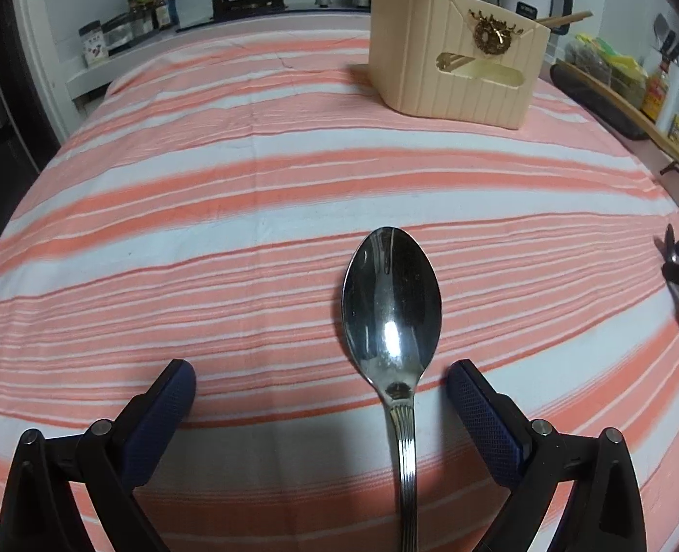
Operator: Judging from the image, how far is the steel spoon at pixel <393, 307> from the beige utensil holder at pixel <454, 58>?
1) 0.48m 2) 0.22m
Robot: 2)
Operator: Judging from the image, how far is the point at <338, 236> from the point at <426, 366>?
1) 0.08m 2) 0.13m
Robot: 1)
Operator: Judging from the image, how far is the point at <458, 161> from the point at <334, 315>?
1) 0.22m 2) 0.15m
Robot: 2)
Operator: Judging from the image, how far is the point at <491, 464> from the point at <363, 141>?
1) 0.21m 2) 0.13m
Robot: 1)
